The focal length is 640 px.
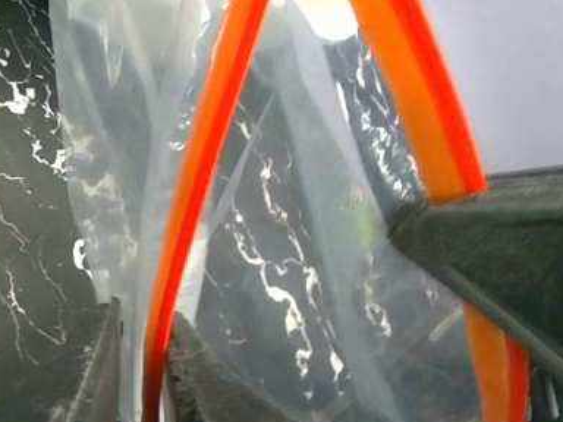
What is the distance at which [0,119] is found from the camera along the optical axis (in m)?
0.386

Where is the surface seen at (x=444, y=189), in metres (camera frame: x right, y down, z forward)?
(0.036, -0.005, 0.156)

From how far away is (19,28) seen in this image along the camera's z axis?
1.349ft

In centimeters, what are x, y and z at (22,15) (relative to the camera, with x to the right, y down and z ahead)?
(-17.7, -13.6, 41.5)

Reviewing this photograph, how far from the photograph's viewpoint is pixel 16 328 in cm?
36.1

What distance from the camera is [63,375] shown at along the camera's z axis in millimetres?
95

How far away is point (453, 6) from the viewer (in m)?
0.808

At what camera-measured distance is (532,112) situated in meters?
0.799

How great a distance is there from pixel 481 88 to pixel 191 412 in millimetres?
795

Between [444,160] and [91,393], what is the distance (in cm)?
9.7

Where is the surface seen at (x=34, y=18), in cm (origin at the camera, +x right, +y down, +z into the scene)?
(-17.0, -13.5, 42.1)

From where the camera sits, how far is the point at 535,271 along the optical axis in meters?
0.153

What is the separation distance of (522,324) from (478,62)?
0.707 metres

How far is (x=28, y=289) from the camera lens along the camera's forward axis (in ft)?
1.222

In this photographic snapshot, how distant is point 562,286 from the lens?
6.05 inches
